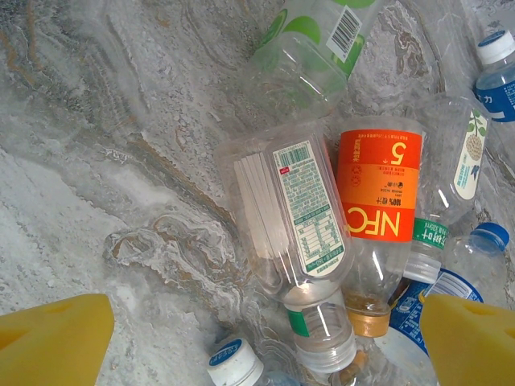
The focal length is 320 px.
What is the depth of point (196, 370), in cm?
20.5
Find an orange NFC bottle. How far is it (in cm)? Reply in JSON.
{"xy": [380, 146], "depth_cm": 21.2}
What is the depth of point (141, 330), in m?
0.19
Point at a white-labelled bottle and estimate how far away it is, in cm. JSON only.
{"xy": [295, 75], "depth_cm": 18.4}
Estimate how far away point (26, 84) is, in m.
0.16
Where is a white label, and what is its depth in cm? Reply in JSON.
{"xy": [310, 209], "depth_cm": 17.8}
